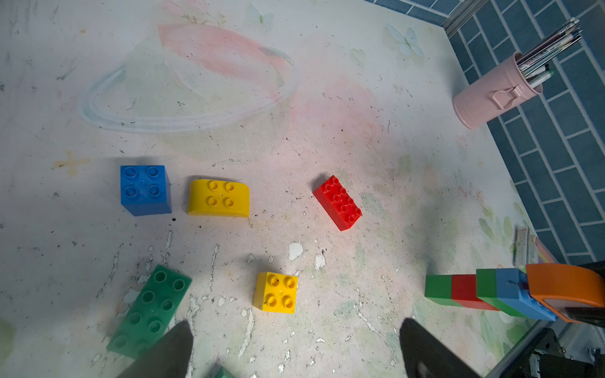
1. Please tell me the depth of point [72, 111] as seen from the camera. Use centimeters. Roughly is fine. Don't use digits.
Twenty-one centimetres.
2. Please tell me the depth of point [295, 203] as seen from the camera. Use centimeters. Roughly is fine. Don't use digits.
Twenty-seven centimetres.
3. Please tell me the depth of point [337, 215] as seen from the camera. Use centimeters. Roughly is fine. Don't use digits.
Twenty-seven centimetres.
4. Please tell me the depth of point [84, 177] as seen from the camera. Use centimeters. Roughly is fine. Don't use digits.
Twenty centimetres.
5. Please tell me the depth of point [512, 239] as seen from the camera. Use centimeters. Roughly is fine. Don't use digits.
Forty-six centimetres.
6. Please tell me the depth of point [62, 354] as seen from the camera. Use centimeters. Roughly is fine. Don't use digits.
Sixteen centimetres.
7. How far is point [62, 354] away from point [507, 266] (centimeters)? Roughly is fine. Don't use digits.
Sixty-six centimetres.
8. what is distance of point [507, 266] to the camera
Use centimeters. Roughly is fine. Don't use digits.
Forty-two centimetres.
